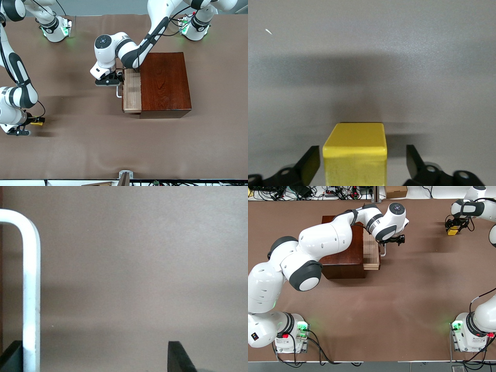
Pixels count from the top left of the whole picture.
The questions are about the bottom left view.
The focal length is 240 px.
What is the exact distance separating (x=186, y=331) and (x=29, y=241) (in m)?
0.226

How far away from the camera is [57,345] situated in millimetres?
290

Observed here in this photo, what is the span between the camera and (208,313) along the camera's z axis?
0.294m

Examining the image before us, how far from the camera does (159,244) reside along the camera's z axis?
0.284 m

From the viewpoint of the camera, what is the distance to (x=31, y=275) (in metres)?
0.131

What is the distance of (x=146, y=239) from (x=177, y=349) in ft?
0.545

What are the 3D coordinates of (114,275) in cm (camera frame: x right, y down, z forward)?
(-1.2, -0.4, 28.5)

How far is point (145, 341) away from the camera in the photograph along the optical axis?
29.4 cm

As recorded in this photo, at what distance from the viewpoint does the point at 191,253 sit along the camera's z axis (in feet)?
0.942

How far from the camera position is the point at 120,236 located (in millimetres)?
281

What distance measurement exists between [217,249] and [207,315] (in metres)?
0.081

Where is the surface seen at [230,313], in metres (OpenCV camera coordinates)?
(0.129, 0.041, 0.296)

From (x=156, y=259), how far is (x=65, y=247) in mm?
111

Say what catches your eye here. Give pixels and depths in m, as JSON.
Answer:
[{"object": "handle", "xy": [30, 299], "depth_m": 0.132}]

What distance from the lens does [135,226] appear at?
28.1 centimetres
